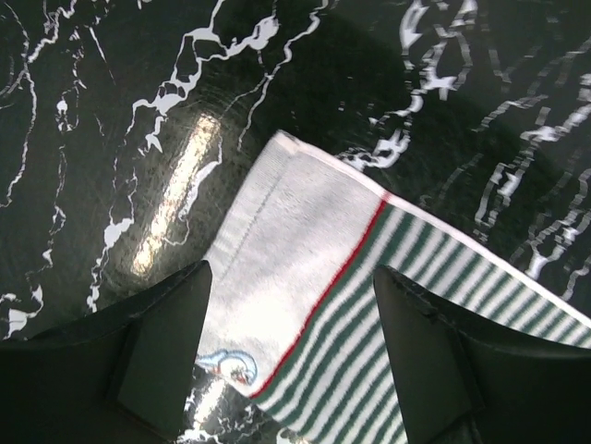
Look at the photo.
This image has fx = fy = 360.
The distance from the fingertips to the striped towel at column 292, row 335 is twelve centimetres.
